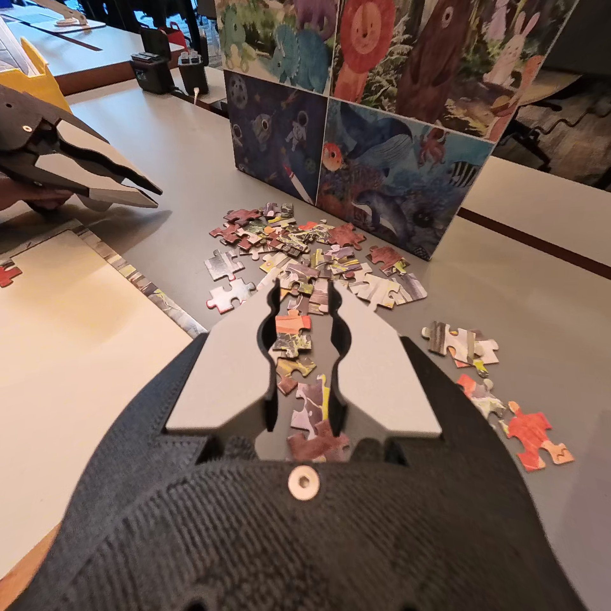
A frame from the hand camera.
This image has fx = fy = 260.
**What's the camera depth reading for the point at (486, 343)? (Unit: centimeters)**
21.4cm

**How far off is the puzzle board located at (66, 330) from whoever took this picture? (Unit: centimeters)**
22.5cm

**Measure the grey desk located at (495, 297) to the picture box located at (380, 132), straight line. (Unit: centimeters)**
18.7cm

